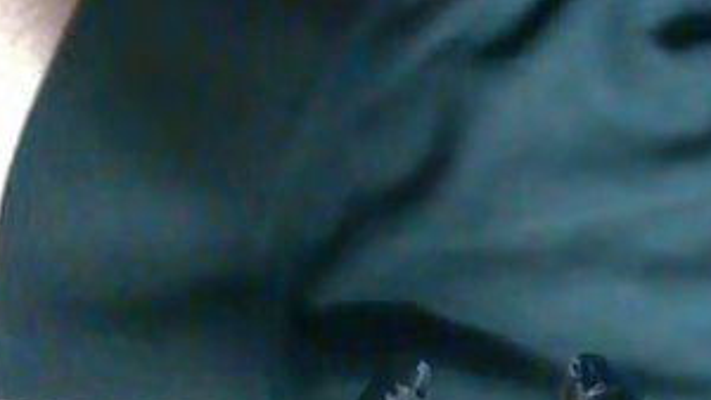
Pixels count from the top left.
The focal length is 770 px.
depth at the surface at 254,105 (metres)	0.216
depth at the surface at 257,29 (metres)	0.212
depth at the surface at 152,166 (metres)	0.213
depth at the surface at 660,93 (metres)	0.254
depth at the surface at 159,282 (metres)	0.221
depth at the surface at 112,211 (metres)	0.214
